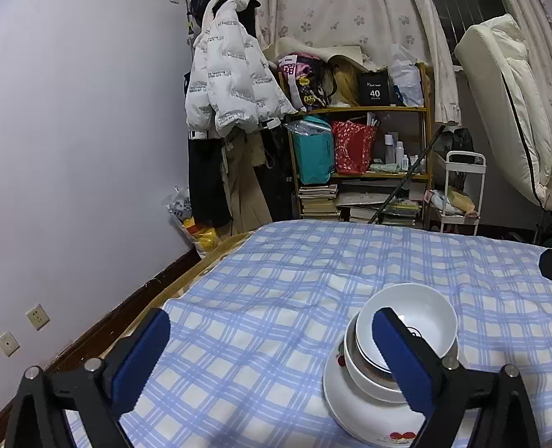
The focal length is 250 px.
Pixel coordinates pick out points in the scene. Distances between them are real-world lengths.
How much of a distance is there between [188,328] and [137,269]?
92.5 centimetres

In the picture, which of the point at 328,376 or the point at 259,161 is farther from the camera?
the point at 259,161

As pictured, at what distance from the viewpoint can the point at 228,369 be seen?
0.296m

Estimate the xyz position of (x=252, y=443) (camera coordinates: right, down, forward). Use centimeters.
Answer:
(-2.5, 23.7, 19.4)

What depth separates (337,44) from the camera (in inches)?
43.95

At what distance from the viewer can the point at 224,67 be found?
0.845m

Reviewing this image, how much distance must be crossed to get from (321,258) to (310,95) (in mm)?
898

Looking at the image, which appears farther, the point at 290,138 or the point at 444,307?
the point at 290,138

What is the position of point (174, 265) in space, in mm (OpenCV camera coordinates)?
(-571, 227, 1321)

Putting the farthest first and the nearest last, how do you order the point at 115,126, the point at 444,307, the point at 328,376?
the point at 115,126, the point at 328,376, the point at 444,307

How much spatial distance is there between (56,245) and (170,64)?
3.739ft

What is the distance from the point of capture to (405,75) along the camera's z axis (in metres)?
0.892

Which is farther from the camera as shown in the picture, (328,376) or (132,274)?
(132,274)

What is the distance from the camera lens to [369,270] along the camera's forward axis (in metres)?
0.457

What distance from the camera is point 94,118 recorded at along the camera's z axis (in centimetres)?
85.5

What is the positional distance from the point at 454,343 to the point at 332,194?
3.506ft

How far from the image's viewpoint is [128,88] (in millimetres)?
978

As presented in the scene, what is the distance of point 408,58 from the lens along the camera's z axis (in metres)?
0.847

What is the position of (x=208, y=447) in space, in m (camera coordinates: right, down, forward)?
(-0.074, 0.245, 0.187)

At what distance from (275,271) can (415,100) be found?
1.008 meters

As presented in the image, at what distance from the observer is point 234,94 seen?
2.829 feet

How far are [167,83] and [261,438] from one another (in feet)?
5.045

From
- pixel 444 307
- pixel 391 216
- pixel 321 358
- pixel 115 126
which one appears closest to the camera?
pixel 444 307
